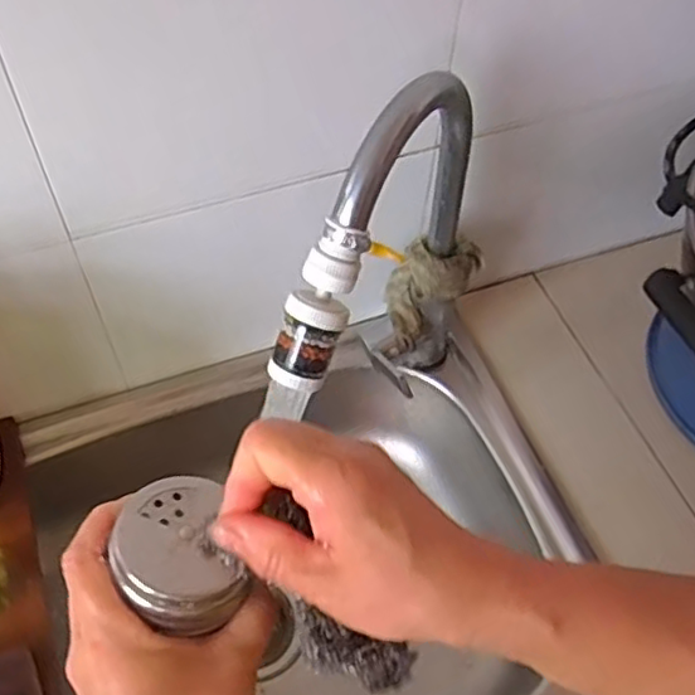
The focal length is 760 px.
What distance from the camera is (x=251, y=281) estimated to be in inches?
27.00

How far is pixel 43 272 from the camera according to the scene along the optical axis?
586mm

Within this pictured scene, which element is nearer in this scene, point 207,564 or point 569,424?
point 207,564

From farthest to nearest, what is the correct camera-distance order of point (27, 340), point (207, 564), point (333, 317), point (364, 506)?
point (27, 340) → point (333, 317) → point (207, 564) → point (364, 506)

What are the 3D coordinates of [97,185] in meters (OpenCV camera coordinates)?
(-0.188, -0.119, 0.567)

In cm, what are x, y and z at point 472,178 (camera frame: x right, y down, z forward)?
(11.9, -16.0, 75.7)

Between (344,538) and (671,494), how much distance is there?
1.706 feet

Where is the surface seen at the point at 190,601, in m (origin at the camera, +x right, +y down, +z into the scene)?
(-0.060, 0.097, 0.279)

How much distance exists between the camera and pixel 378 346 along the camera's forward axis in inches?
27.37

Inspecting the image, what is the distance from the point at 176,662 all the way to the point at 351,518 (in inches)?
3.66

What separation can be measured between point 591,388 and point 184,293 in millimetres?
408

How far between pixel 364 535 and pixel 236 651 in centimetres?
8.4

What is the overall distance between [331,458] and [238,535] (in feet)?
0.16

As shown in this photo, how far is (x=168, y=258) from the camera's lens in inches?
24.94

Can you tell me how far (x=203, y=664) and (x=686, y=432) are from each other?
1.927 feet

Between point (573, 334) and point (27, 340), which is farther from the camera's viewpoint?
point (573, 334)

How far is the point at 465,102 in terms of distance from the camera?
55.3 centimetres

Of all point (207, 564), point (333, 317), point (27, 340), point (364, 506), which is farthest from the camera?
point (27, 340)

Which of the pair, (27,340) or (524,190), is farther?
(524,190)

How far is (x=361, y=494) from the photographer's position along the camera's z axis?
26.4 cm

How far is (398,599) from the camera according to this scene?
266 mm

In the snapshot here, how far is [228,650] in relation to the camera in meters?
0.29

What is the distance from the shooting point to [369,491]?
0.27 meters
